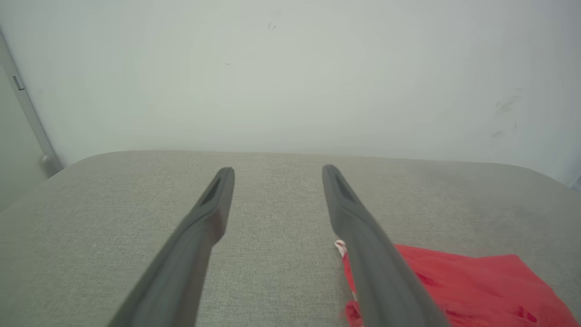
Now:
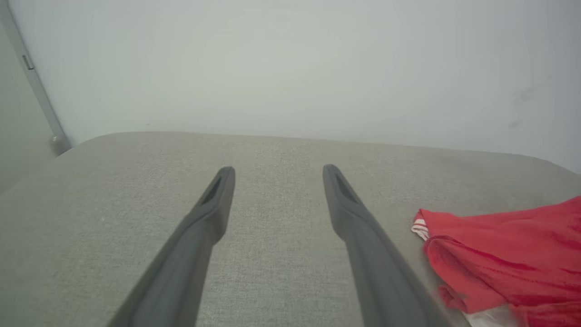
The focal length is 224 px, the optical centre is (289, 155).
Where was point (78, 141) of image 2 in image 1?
[69, 162]
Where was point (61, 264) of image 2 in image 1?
[53, 292]
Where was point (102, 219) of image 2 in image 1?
[94, 244]
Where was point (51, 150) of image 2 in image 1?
[42, 170]
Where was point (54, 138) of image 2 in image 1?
[44, 157]
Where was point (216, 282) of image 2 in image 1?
[207, 307]
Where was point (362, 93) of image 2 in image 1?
[351, 108]
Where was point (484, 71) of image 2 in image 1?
[466, 84]
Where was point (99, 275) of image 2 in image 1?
[92, 303]
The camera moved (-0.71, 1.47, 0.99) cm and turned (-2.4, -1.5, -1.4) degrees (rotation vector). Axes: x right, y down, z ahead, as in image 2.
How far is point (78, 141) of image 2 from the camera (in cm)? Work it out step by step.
Match in image 1: (69, 162)
Lens distortion: too large to triangulate
Estimated depth ≈ 71.2 cm
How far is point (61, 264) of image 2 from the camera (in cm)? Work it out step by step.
Match in image 1: (53, 292)
Lens distortion: too large to triangulate
Estimated depth ≈ 20.6 cm
